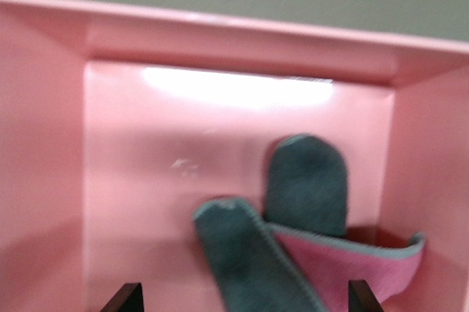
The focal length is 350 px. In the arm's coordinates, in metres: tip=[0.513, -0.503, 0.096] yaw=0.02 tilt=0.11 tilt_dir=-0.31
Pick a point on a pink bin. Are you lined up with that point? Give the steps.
Pink bin: at (447, 122)
Spot straight below the gripper: (241, 225)
Error right in the image ≈ 0.120 m
Error up in the image ≈ 0.073 m
Image right, in the arm's axes = (cos(yaw), sin(yaw)) = (cos(0.02), sin(0.02)) = (1.000, 0.020)
Image up, in the arm's axes = (-sin(yaw), cos(yaw)) = (-0.020, 1.000)
Move = error right · image right + error up · image up = 0.120 · (1.000, 0.020) + 0.073 · (-0.020, 1.000) = (0.119, 0.075) m
New position = tip + move = (0.513, -0.503) + (0.119, 0.075) = (0.632, -0.428) m
Length of the move = √(0.119² + 0.075²) = 0.141 m
Lined up (within 0.02 m)? 0.141 ≥ 0.02, so no
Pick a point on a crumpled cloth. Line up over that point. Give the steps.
Crumpled cloth: at (277, 275)
Spot straight below the gripper: (241, 225)
Error right in the image ≈ 0.024 m
Error up in the image ≈ -0.034 m
Image right, in the arm's axes = (cos(yaw), sin(yaw)) = (cos(0.02), sin(0.02)) = (1.000, 0.020)
Image up, in the arm's axes = (-sin(yaw), cos(yaw)) = (-0.020, 1.000)
Move = error right · image right + error up · image up = 0.024 · (1.000, 0.020) + (-0.034) · (-0.020, 1.000) = (0.025, -0.034) m
New position = tip + move = (0.513, -0.503) + (0.025, -0.034) = (0.538, -0.537) m
Length of the move = √(0.025² + (-0.034)²) = 0.042 m
Lined up to begin with (within 0.02 m)? 0.042 ≥ 0.02, so no
